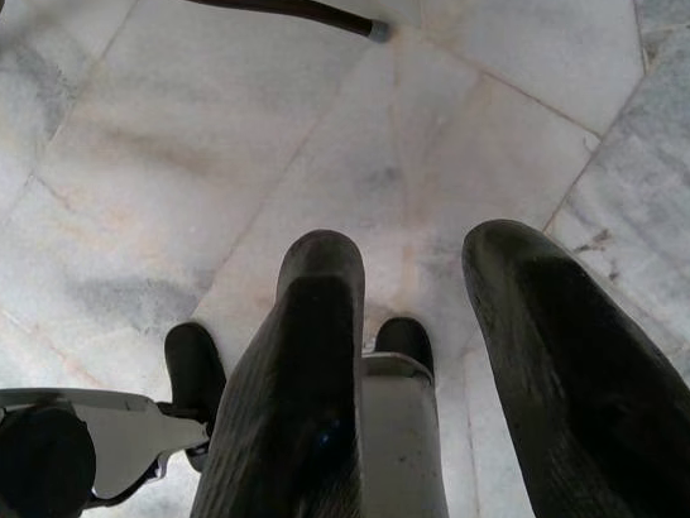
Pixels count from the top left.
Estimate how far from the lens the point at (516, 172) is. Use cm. About 63.4 centimeters.
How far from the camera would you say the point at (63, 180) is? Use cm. Around 73.5 centimeters.
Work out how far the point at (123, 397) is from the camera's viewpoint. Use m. Looks like 0.449 meters.
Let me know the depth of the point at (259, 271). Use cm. About 67.8 centimeters from the camera.
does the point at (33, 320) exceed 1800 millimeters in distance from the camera no
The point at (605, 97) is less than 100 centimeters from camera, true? yes
